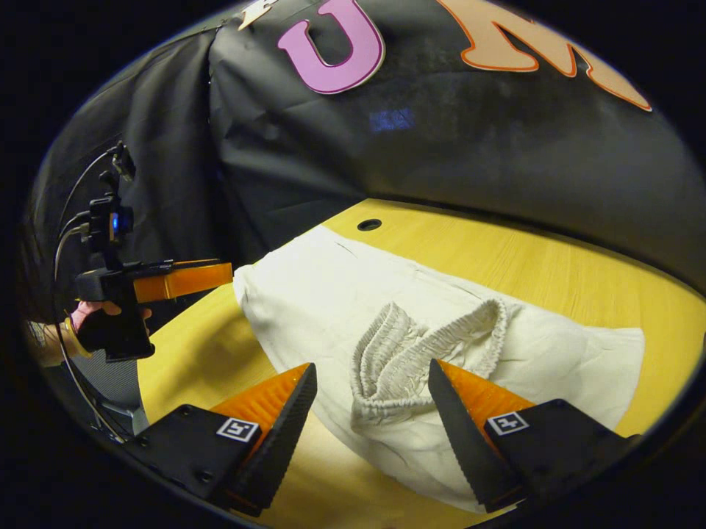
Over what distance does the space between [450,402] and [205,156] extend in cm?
89.8

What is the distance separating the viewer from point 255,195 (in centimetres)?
67.2

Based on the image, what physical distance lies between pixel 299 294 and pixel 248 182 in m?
0.495

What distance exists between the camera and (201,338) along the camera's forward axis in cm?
38.8

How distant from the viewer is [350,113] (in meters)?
0.360

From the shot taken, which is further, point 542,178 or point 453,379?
point 542,178

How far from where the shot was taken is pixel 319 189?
1.927ft

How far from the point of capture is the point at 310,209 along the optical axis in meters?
0.648

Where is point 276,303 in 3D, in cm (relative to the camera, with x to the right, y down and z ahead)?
(-13.8, 7.8, 40.4)

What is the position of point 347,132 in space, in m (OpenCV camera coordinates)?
(-0.016, -0.299, 0.403)

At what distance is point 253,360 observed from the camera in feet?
1.084

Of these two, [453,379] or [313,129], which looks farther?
[313,129]

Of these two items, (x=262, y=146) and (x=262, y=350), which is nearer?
(x=262, y=350)

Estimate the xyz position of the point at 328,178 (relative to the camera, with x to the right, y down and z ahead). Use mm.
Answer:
(-64, -245, 552)

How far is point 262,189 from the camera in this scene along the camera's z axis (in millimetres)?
653

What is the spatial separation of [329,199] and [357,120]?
0.275 m

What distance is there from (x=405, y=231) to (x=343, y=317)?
254mm

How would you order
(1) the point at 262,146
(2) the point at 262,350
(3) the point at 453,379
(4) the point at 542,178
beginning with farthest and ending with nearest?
(1) the point at 262,146 → (2) the point at 262,350 → (4) the point at 542,178 → (3) the point at 453,379

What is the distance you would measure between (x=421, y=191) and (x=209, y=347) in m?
0.549

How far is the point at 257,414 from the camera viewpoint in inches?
3.27

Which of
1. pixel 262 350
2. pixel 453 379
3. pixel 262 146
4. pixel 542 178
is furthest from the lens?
pixel 262 146

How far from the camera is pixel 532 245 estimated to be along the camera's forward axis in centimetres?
34.5

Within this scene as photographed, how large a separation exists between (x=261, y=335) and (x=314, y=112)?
50.3 cm
